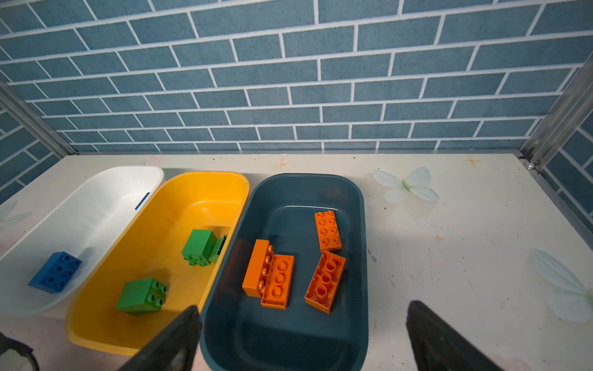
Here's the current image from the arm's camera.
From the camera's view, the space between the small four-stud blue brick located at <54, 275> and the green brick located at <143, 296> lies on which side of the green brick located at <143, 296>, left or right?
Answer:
left
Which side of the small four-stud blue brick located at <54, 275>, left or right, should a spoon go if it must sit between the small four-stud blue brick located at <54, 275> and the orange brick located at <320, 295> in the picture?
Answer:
right
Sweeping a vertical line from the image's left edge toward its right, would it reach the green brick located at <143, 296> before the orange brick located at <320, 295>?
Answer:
yes
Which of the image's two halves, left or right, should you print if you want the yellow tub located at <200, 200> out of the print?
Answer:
right
